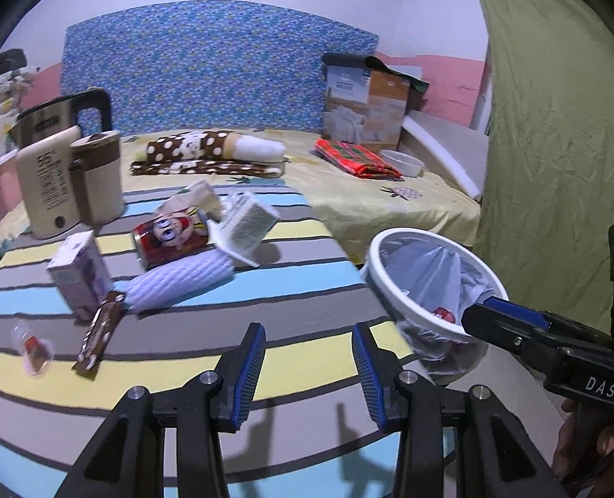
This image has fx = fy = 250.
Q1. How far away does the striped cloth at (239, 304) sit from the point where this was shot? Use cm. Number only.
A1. 23.3

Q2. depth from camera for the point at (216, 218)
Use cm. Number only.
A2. 34.0

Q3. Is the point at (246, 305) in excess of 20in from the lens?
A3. nope

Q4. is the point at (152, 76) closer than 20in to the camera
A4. nope

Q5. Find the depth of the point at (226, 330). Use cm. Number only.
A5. 20.5

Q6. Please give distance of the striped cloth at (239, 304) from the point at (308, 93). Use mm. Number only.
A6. 1491

